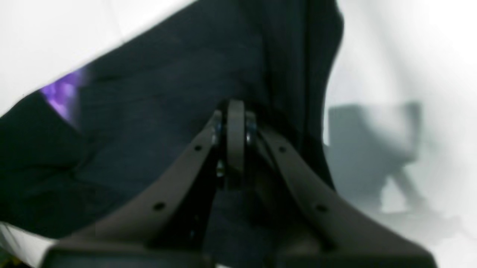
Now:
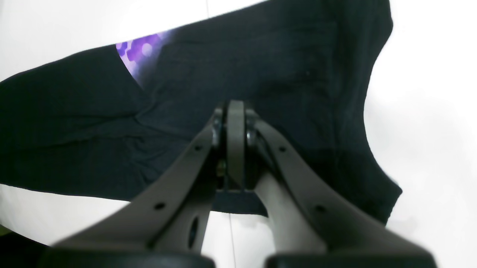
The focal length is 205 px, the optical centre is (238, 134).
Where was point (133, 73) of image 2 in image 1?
[65, 116]
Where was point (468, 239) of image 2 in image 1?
out of view
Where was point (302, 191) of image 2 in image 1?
on the gripper
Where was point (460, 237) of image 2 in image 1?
out of view
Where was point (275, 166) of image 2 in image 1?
on the gripper
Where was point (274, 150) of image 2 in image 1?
on the gripper
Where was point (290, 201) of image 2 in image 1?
on the gripper
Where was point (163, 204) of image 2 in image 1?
on the gripper
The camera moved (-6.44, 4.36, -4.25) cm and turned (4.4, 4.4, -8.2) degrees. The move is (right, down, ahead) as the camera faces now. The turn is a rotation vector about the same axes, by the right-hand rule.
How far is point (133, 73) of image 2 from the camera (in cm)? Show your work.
Same point in image 1: (65, 116)
Lens distortion: small
Corrected for the turn = (65, 116) rotated by (-4.4, -4.4, 8.2) degrees = (42, 104)
Shift in x = 42 − 133 = -91 px
Pixels from centre = 42 − 238 = -196 px
Depth = (focal length × move right − pixels from centre × move ahead) / shift = (205 × (-6.44) − (-196) × (-4.25)) / (-91) = (-1320.2 − 833) / (-91) = -2153.2 / (-91) = 23.7 cm
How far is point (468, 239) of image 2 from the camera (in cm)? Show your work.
Same point in image 1: out of view, so can't triangulate
Depth by eye ≈ 16.7 cm
